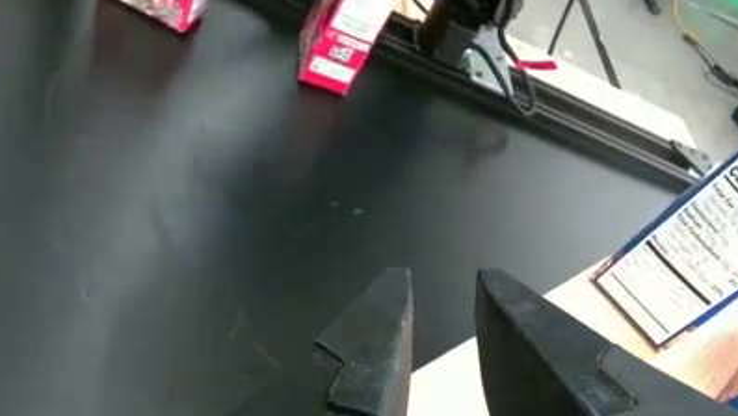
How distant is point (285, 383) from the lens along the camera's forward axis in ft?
0.219

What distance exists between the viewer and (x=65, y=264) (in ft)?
1.080

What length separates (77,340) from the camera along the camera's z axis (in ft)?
1.006

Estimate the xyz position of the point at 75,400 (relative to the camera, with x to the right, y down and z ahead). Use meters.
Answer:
(-0.137, 0.090, 0.289)

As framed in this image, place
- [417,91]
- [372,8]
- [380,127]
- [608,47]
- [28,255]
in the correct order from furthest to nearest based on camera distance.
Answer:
1. [608,47]
2. [417,91]
3. [380,127]
4. [372,8]
5. [28,255]

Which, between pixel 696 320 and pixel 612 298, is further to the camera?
pixel 612 298

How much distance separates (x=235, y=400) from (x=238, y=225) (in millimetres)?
116

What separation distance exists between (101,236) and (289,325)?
0.387ft

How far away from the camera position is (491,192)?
0.528 metres

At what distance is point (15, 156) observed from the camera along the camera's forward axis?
1.178 ft

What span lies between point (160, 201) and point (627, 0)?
420.8cm

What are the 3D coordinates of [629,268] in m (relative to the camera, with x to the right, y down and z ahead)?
(0.109, 0.025, 0.247)

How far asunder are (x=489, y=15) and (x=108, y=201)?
0.379m

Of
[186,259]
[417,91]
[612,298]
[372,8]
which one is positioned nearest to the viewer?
[612,298]

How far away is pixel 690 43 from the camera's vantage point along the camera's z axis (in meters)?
3.877

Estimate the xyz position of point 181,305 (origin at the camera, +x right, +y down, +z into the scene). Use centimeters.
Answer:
(-10.4, 5.4, 34.2)

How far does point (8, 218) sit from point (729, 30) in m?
5.325

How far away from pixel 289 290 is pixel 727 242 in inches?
9.69

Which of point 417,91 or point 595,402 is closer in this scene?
point 595,402

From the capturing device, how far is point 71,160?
373 millimetres

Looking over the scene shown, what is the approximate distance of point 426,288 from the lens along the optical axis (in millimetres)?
424

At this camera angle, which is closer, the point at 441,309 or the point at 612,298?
the point at 612,298

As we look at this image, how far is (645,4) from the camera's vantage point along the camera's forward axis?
4.011m
